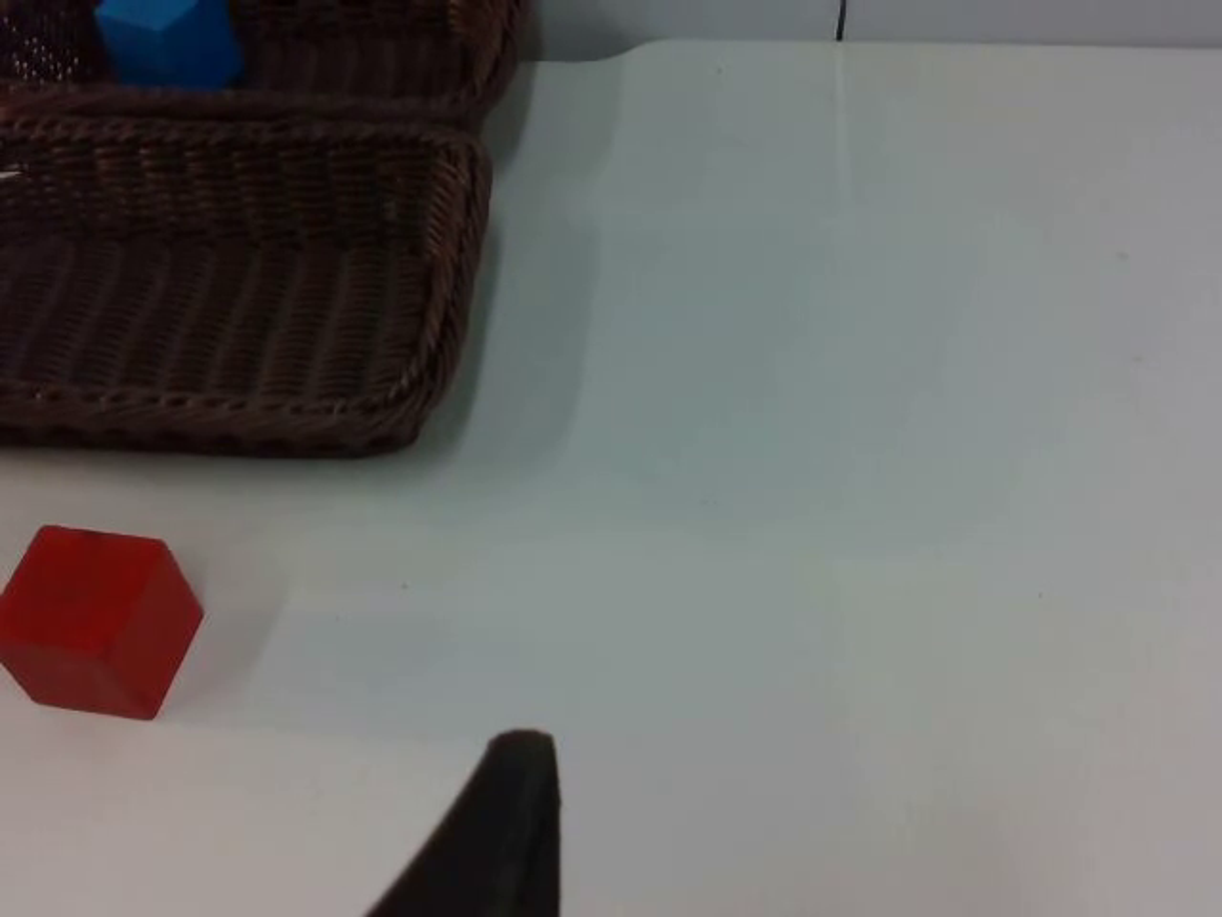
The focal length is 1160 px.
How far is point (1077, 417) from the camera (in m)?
0.514
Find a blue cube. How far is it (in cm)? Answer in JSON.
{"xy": [163, 42], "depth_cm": 61.8}
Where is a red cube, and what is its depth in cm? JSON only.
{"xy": [100, 610], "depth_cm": 40.6}
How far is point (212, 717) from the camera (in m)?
0.432
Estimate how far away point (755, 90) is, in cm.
68.4
